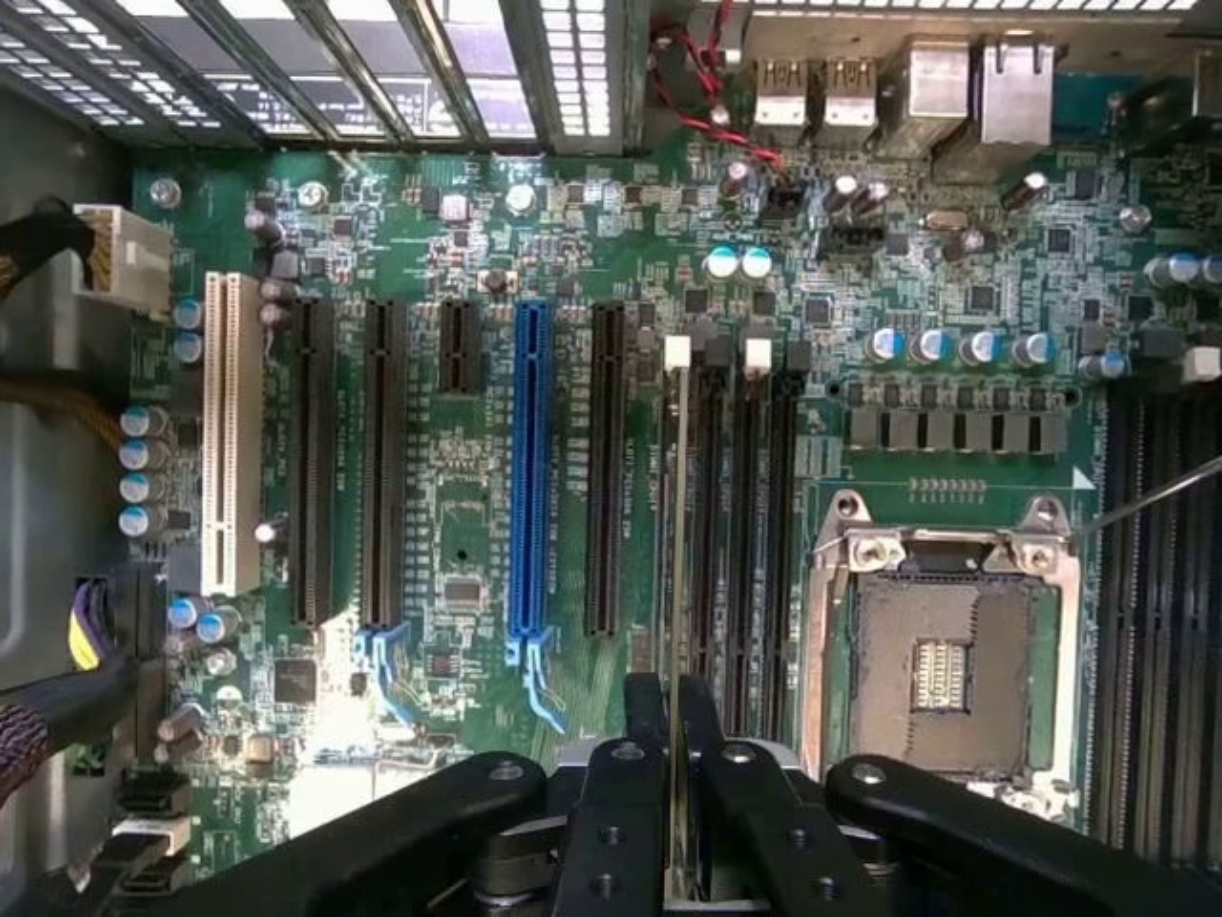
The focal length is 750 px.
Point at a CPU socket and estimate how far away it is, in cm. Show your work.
Pixel: (936, 660)
Opposite edges: (805, 638), (1078, 648)
Size in pixels = sqrt((1078 - 805)**2 + (648 - 638)**2) = 273 px
Actual size ~ 7.7 cm
Depth = focal length * actual size / size in pixels = 750 * 7.7 / 273 = 21.2 cm
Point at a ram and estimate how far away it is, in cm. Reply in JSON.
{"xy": [674, 535], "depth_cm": 19.0}
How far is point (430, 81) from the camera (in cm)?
17.4
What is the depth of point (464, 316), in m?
0.200
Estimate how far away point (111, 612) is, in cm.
18.9
